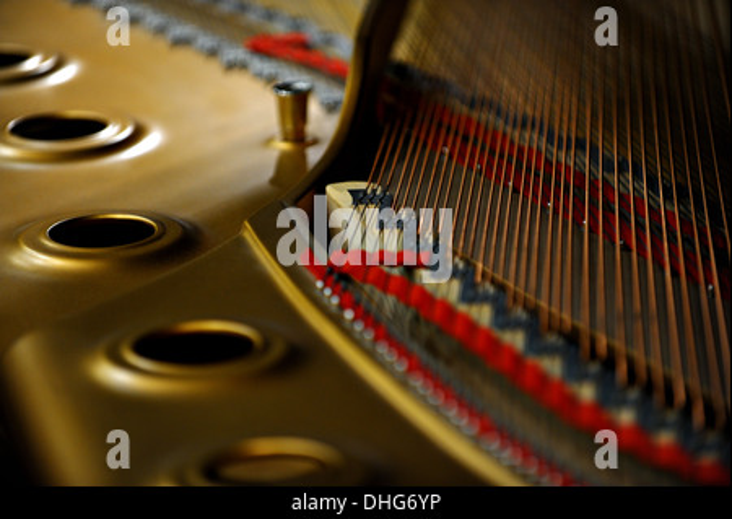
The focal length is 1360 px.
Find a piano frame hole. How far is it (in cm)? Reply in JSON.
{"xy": [202, 350], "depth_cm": 61.2}
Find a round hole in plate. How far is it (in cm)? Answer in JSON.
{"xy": [280, 464], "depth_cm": 53.6}
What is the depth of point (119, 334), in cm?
59.6
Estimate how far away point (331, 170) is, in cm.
72.9
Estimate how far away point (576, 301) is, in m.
0.605
